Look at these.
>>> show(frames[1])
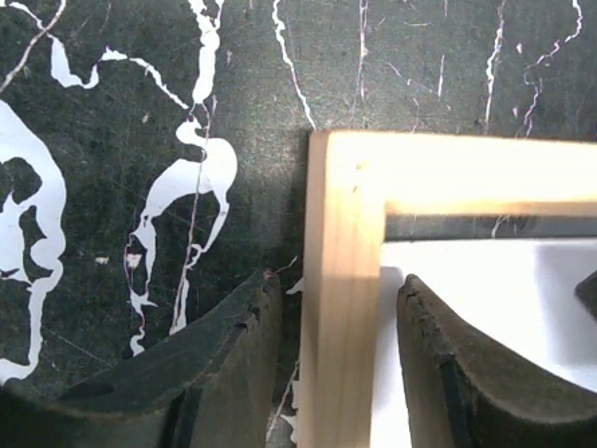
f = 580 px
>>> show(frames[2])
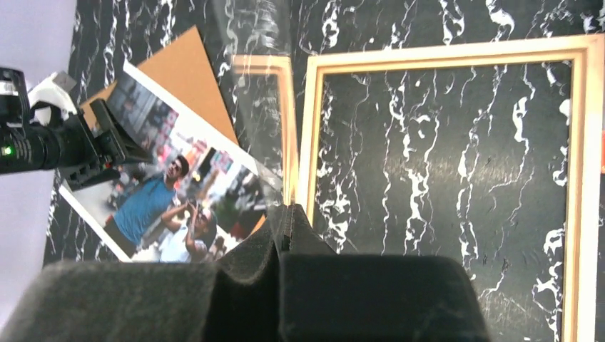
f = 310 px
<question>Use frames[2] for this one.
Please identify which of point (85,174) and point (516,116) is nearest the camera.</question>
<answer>point (516,116)</answer>
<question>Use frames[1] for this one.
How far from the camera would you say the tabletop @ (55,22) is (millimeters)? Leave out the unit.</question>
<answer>135</answer>
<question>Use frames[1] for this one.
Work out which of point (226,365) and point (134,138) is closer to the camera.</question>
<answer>point (226,365)</answer>
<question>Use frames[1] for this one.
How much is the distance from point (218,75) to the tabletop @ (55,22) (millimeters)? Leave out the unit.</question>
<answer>38</answer>
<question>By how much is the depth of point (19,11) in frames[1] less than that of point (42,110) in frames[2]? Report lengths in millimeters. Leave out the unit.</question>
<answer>306</answer>
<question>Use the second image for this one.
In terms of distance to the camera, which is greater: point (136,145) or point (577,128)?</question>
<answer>point (136,145)</answer>
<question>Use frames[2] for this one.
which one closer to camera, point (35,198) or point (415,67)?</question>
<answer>point (415,67)</answer>
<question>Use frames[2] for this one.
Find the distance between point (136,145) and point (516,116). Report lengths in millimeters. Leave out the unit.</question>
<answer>541</answer>
